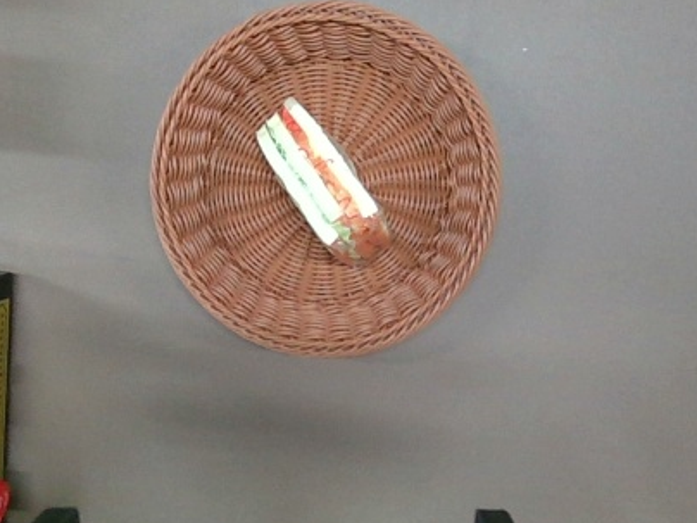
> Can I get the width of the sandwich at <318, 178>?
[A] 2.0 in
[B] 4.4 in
A
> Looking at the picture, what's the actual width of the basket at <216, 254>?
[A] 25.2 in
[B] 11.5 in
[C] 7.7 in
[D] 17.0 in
B
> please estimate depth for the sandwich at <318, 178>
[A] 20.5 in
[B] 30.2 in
A
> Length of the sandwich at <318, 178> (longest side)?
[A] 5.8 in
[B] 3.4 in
A
